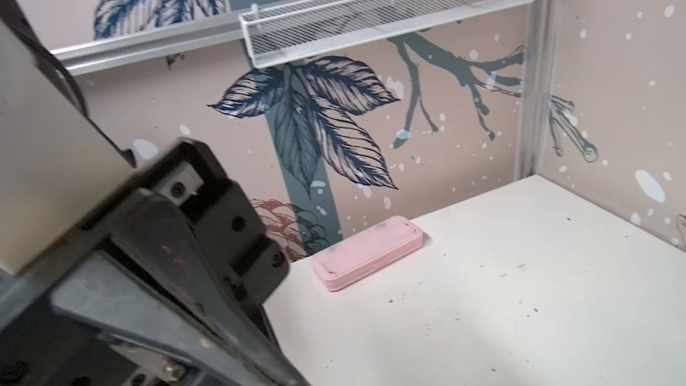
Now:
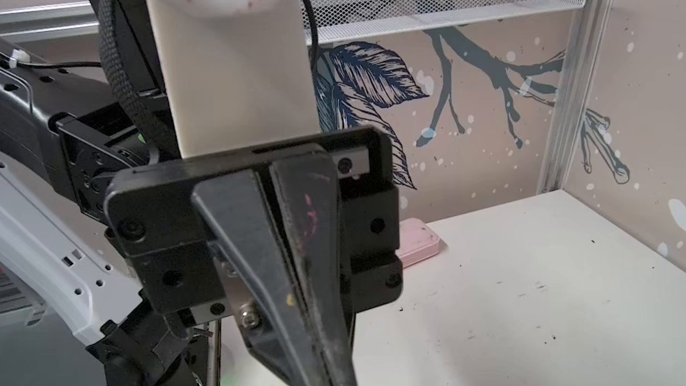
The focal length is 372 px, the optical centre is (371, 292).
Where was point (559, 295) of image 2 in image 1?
[539, 271]
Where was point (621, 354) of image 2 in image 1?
[599, 318]
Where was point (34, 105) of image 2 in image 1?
moved
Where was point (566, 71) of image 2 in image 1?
[527, 63]
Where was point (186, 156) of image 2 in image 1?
moved
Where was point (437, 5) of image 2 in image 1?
[398, 15]
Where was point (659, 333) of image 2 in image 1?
[635, 295]
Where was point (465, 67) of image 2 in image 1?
[431, 69]
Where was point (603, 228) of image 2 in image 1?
[577, 205]
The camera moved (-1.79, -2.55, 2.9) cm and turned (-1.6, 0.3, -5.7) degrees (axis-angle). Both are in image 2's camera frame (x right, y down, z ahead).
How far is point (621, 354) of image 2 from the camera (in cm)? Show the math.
Match in image 1: (599, 318)
Lens distortion: small
Corrected for the turn = (599, 318) rotated by (1.6, -0.3, 5.7) degrees = (593, 330)
Disparity in x = 593 − 621 = -28 px
Pixels from centre = 593 − 371 = 222 px
Depth = (focal length × move right − pixels from centre × move ahead) / disparity = (372 × (-1.79) − 222 × 2.9) / (-28) = (-665.88 − 643.8) / (-28) = -1309.68 / (-28) = 46.8 cm
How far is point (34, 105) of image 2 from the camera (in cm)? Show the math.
Match in image 1: it moved, so can't triangulate
Depth ≈ 21.4 cm
